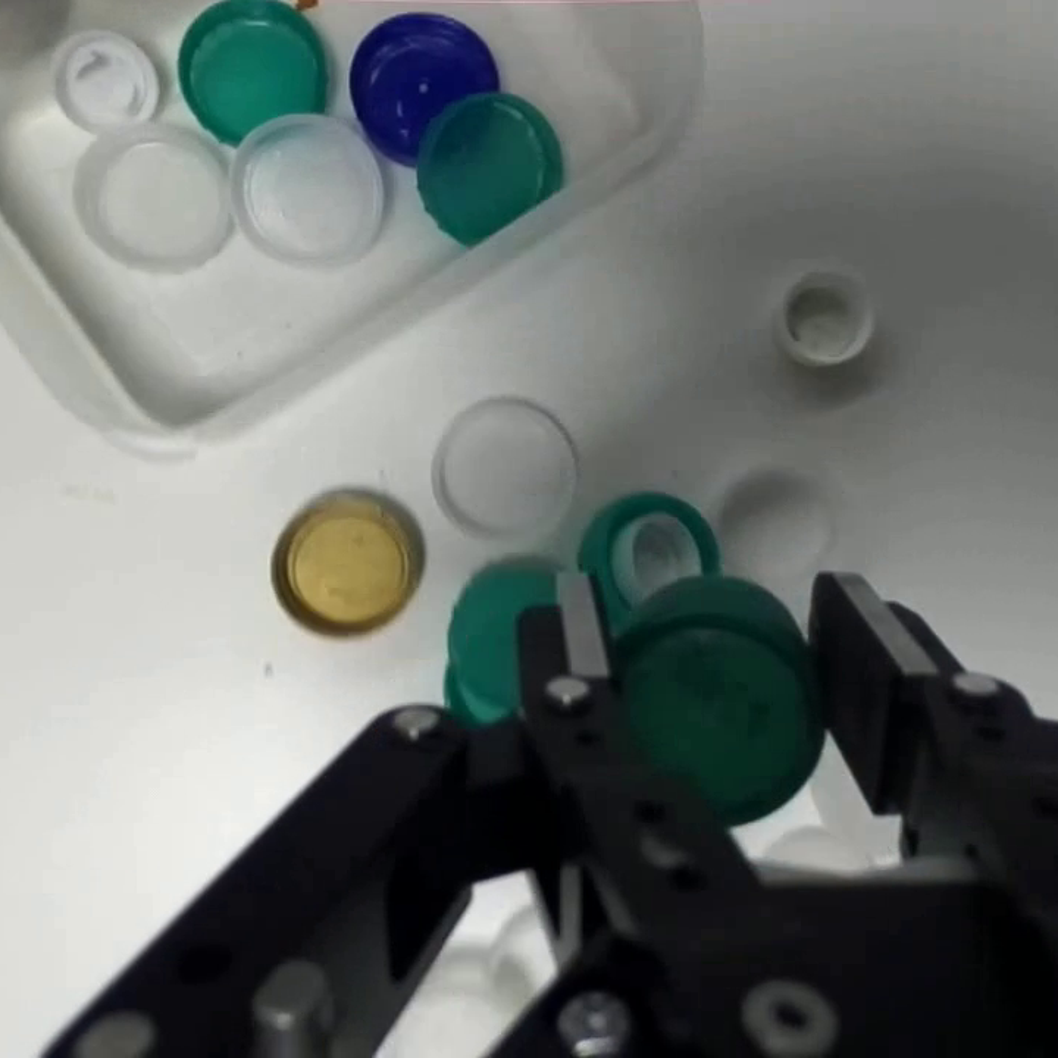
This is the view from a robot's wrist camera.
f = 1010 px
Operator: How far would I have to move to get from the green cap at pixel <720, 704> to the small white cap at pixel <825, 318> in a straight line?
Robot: 17.9 centimetres
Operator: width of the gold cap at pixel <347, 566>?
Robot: 4.2 centimetres
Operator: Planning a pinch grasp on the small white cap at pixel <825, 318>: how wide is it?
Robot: 2.8 centimetres
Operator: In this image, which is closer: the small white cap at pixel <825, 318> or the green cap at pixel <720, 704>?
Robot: The green cap
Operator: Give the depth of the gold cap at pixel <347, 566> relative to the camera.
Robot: 28.3 centimetres
